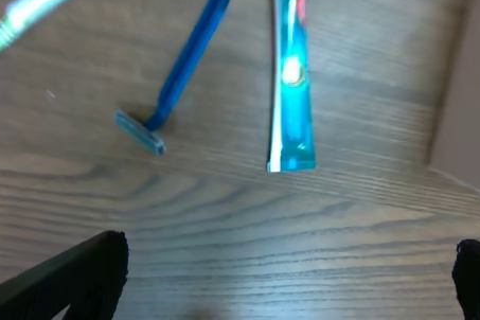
### Should the robot move its gripper left or right to line up with the green toothbrush at (28,9)?
1. right
2. left
2.

### Direction check: does moving the green toothbrush at (28,9) to the toothpaste tube at (291,148) mean going left or right in the image?
1. right
2. left
1.

### Considering only the image's vertical axis, to reach the green toothbrush at (28,9), which way does the toothpaste tube at (291,148) need to move?
1. up
2. down
1.

### Tell me whether the blue razor at (141,129) is left or right of the toothpaste tube at (291,148) in the image.
1. right
2. left
2.

### In the image, to move the blue razor at (141,129) to the green toothbrush at (28,9), is the direction down or up?
1. up
2. down
1.

